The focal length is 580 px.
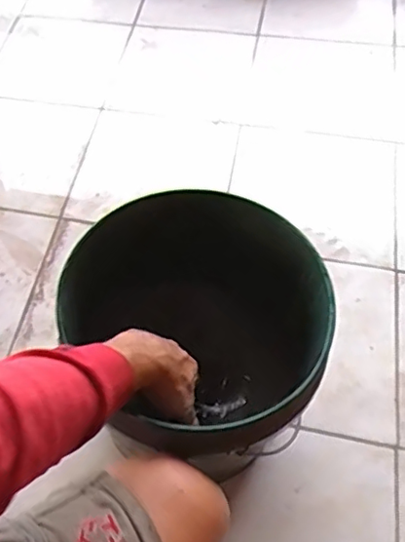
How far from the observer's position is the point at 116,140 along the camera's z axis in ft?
3.876

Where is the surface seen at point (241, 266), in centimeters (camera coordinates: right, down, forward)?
(4.6, -0.6, 73.0)

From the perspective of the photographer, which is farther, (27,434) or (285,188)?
(285,188)

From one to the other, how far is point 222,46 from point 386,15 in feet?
1.301

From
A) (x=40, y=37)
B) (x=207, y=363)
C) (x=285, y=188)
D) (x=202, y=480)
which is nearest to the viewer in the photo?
(x=202, y=480)

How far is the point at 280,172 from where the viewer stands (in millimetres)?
1154

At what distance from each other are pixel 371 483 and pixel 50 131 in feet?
2.944

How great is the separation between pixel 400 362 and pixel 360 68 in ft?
2.289

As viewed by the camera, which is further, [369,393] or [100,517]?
[369,393]

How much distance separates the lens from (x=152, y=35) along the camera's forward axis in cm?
138.3

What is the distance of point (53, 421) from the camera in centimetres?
42.1

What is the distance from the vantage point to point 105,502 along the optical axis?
49.6cm

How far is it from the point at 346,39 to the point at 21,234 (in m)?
0.890

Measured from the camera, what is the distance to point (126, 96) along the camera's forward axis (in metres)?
1.274

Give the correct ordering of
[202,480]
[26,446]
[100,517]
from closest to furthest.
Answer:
[26,446]
[100,517]
[202,480]

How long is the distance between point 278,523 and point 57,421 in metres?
0.494

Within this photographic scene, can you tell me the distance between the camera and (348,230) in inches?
42.68

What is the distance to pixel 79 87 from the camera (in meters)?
1.286

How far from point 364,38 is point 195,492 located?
1193mm

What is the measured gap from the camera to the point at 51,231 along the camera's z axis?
1066 mm

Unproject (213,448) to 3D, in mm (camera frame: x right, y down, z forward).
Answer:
(9, 179, 595)

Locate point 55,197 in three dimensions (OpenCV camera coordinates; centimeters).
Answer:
(-28.7, -14.4, 109.2)

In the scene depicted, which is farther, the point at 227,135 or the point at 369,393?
the point at 227,135
